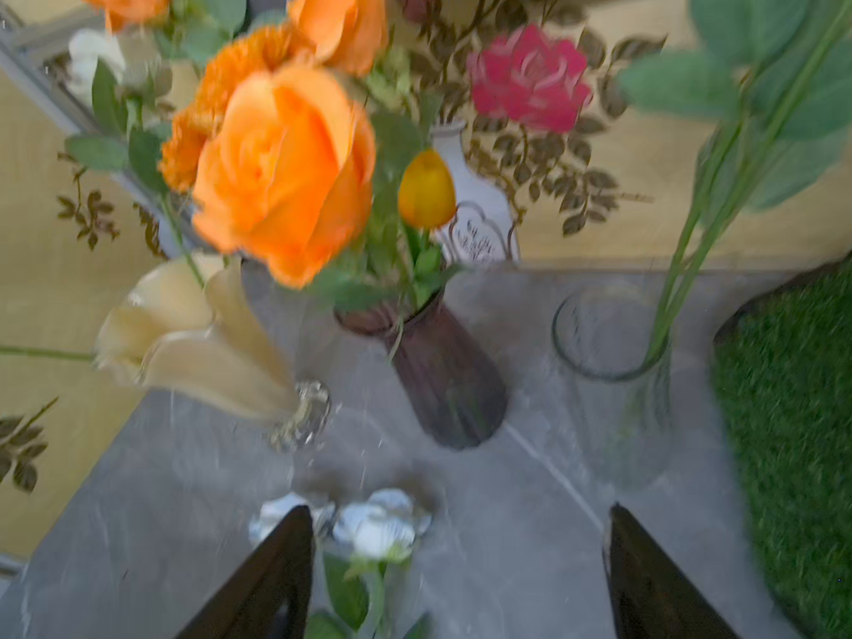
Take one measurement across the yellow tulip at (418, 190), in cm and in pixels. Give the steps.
True span ≈ 3.2 cm
Edge pixels: (398, 193), (454, 186)
Span in the image = √((454 − 398)² + (193 − 186)²) = 56 px
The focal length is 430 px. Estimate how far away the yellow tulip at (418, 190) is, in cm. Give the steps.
Distance = focal length × true span ÷ span in the image = 430 × 3.2 ÷ 56 = 24.6 cm
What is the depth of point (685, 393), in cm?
43.3
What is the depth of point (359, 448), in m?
0.504
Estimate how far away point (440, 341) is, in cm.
37.3
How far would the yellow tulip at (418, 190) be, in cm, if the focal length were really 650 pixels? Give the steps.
Distance = focal length × true span ÷ span in the image = 650 × 3.2 ÷ 56 = 37.1 cm
